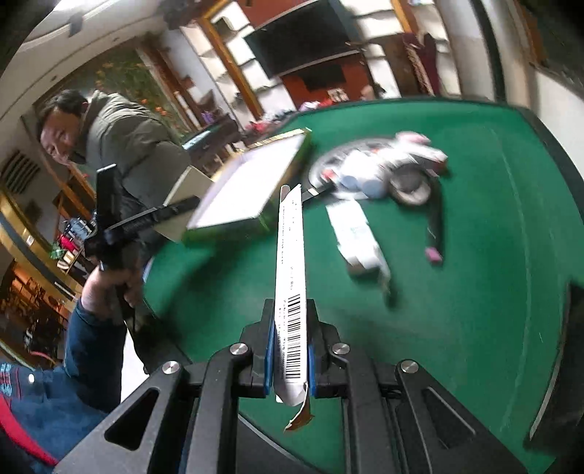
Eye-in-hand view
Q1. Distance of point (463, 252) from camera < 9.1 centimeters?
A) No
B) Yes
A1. A

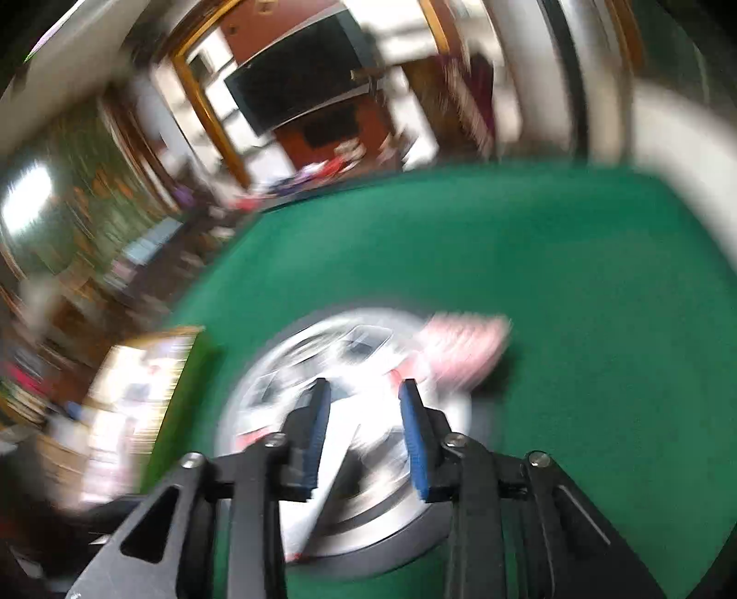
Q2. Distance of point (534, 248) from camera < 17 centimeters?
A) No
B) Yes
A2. A

